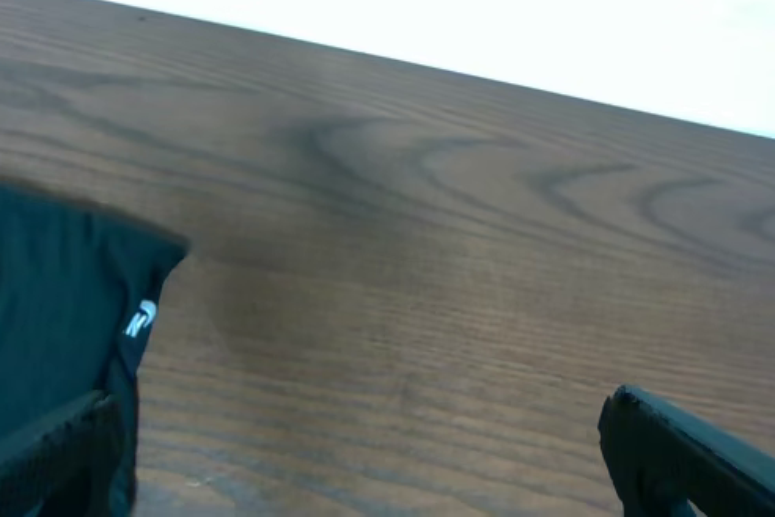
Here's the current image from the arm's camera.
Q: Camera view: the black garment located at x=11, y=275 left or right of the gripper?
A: Left.
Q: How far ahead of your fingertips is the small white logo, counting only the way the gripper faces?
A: 18.1 cm.
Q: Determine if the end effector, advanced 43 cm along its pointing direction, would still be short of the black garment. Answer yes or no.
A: No.
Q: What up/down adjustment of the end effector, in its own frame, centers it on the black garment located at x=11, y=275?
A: Down 7.9 cm.
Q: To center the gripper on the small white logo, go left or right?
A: Left.
